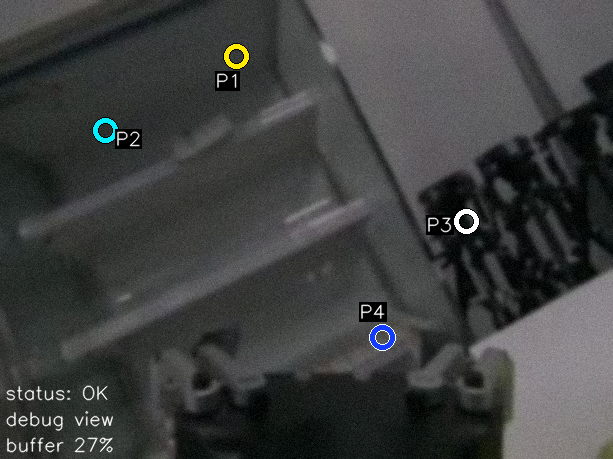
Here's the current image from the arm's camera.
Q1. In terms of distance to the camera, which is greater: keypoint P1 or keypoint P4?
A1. Keypoint P1.

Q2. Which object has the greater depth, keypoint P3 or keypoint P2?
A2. Keypoint P2.

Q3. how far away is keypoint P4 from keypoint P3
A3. 0.43m.

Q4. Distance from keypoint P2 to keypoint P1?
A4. 0.54m.

